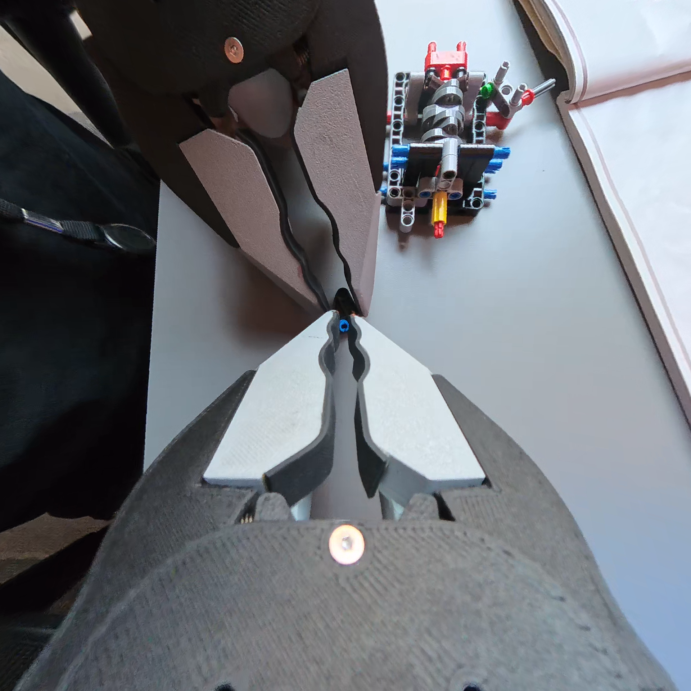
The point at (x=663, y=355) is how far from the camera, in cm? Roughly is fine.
16 centimetres
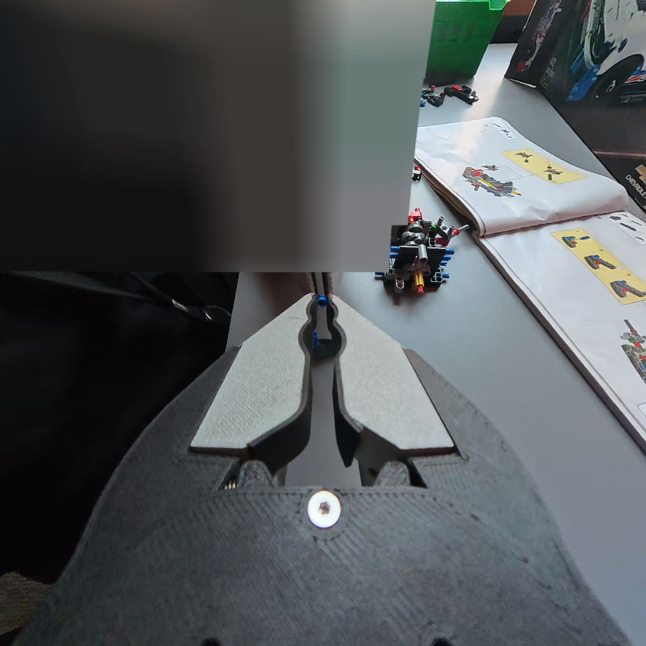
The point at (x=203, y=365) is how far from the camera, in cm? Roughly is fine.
26 centimetres
